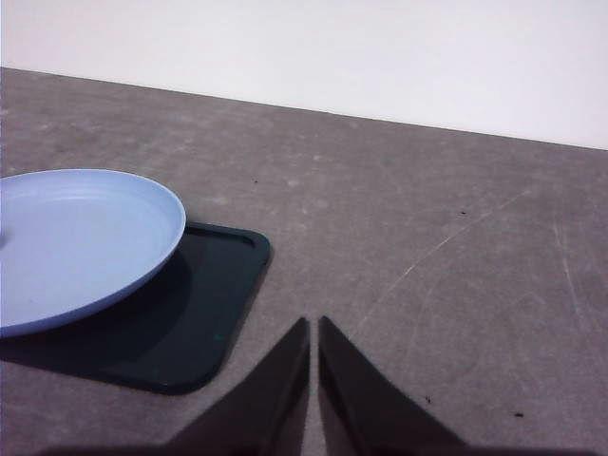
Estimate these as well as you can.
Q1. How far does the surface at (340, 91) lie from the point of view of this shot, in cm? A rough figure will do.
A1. approx. 70 cm

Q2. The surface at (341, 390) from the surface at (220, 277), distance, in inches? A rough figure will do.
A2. approx. 10 in

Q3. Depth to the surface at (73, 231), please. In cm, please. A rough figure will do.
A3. approx. 34 cm

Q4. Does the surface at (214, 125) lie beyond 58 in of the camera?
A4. no

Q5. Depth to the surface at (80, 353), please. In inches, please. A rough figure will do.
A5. approx. 10 in

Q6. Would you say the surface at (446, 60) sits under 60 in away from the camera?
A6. yes

